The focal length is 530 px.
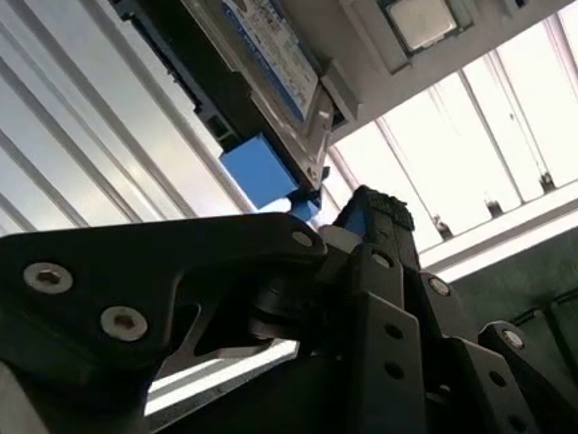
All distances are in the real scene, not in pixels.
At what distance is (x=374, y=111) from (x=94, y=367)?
303 millimetres

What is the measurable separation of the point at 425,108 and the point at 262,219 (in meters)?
0.266

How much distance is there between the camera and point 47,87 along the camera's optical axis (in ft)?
1.244

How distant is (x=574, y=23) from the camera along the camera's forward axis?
312 mm

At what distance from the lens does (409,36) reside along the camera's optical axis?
1.041 feet

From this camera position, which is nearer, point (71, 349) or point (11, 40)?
point (71, 349)

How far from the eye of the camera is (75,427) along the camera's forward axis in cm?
6.9

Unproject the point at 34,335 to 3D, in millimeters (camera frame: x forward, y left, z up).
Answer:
(70, 33, -15)

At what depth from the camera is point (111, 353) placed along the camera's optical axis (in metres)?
0.070

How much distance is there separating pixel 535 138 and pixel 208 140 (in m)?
0.225

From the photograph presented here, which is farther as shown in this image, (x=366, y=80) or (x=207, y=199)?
(x=207, y=199)

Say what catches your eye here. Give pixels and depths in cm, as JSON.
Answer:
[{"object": "processor chip", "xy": [425, 15], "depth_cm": 30.8}, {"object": "disk", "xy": [243, 48], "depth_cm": 21.7}]

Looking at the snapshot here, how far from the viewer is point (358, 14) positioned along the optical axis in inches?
12.38

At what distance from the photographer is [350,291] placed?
106mm

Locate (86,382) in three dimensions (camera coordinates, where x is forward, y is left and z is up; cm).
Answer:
(7.0, 2.6, -2.2)

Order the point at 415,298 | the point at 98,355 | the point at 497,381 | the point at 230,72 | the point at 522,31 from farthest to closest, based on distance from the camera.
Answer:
the point at 522,31 > the point at 230,72 > the point at 415,298 > the point at 497,381 > the point at 98,355

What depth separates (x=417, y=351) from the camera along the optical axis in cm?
8.9

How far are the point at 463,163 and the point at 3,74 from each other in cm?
31.8
